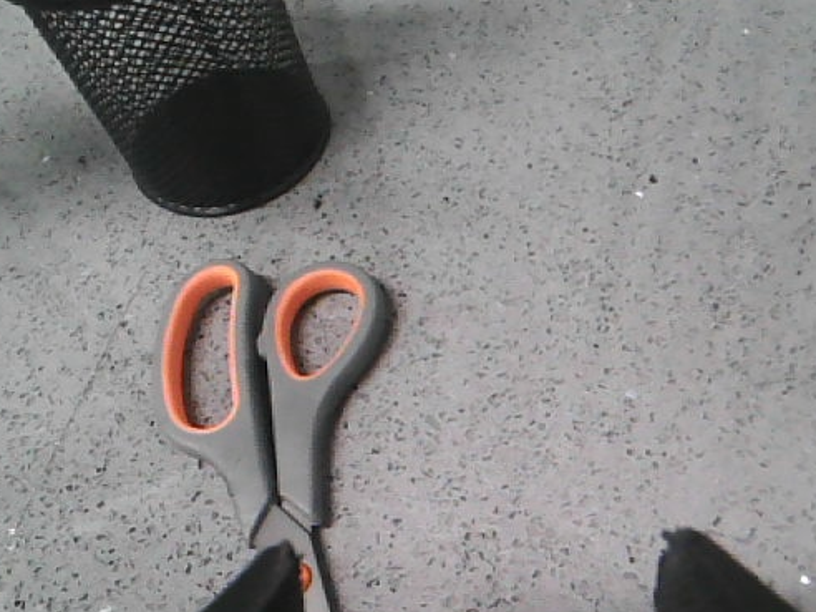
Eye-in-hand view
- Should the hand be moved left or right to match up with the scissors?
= left
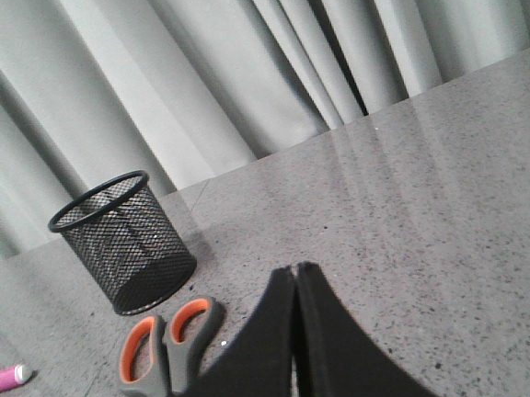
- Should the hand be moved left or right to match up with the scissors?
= left
